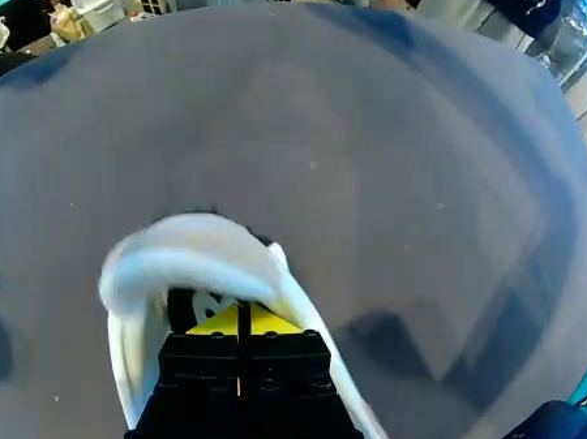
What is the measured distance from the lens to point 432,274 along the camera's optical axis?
19.7 centimetres

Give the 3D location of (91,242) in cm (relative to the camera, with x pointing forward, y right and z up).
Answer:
(16.4, -14.7, -2.0)

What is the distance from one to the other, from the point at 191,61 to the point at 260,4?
132 mm

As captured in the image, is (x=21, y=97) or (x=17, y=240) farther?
(x=21, y=97)

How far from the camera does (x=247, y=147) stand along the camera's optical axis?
20.2cm

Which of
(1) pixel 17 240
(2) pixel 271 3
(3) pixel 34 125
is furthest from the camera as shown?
(2) pixel 271 3

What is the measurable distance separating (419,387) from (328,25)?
1.204 feet

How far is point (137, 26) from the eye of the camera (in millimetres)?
229

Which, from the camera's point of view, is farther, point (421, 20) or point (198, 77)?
point (421, 20)

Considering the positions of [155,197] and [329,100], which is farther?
[329,100]

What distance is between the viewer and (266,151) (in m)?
0.20

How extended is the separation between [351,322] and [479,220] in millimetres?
155

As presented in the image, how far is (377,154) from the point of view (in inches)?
8.55

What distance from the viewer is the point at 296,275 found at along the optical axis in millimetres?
182

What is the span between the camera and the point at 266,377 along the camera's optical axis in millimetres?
73

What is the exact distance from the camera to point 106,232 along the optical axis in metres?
0.17

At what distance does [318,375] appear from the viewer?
0.08 m

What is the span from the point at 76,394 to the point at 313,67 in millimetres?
354

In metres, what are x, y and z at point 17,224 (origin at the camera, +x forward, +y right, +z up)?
(0.152, -0.241, -0.011)

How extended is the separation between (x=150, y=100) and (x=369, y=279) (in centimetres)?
23.1

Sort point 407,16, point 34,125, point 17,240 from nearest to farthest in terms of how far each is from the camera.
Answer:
1. point 17,240
2. point 34,125
3. point 407,16

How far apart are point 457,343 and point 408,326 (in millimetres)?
57

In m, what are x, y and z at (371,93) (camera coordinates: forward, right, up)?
(0.236, 0.078, 0.117)
